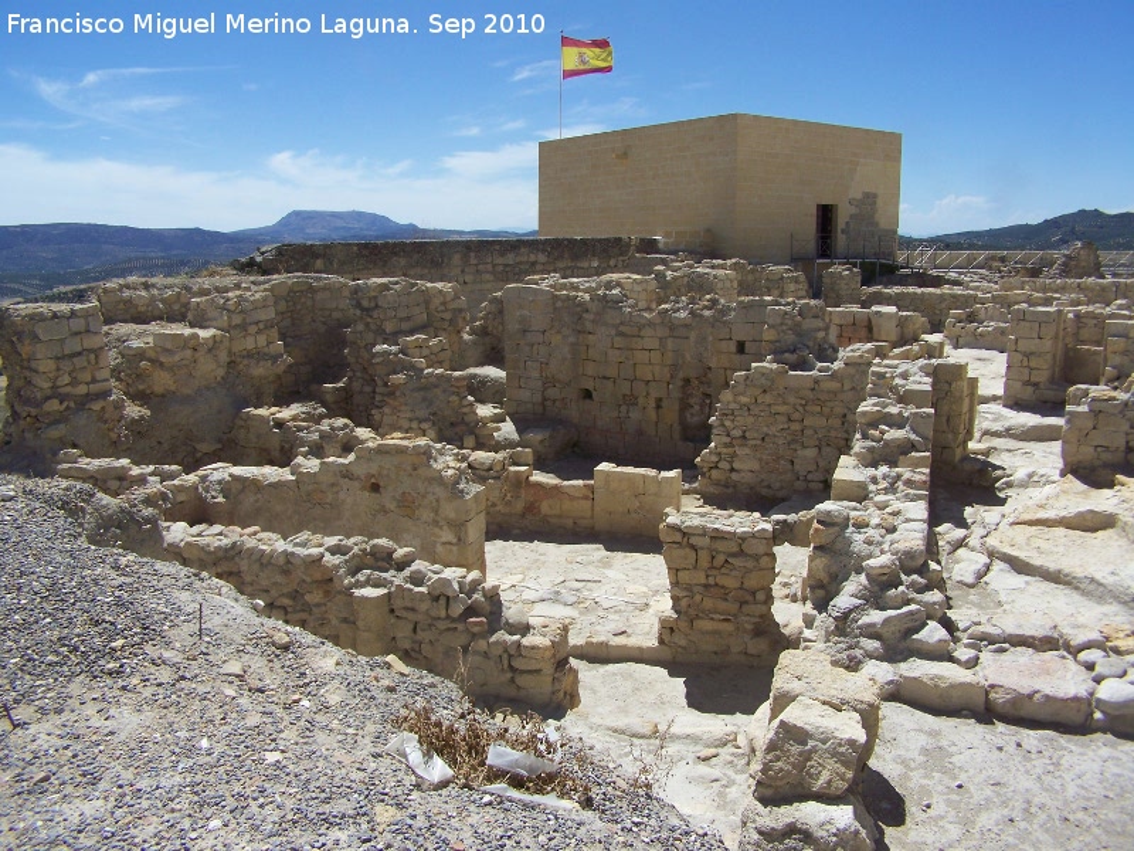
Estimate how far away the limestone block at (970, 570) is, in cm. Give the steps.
Endpoints: (951, 564), (990, 564)
Actual size ≈ 26.4 cm
Size in the image = 990 - 951 = 39 px
Focal length ≈ 890 px
Depth = focal length × actual size / size in the image = 890 × 26.4 / 39 = 602.5 cm
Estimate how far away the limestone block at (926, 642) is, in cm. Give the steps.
Endpoints: (906, 642), (952, 642)
Actual size ≈ 23.5 cm
Size in the image = 952 - 906 = 46 px
Depth = focal length × actual size / size in the image = 890 × 23.5 / 46 = 454.7 cm
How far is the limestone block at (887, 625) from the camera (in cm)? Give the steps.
Endpoints: (856, 629), (926, 619)
Actual size ≈ 37.1 cm
Size in the image = √((926 - 856)² + (629 - 619)²) = 71 px
Depth = focal length × actual size / size in the image = 890 × 37.1 / 71 = 465.1 cm
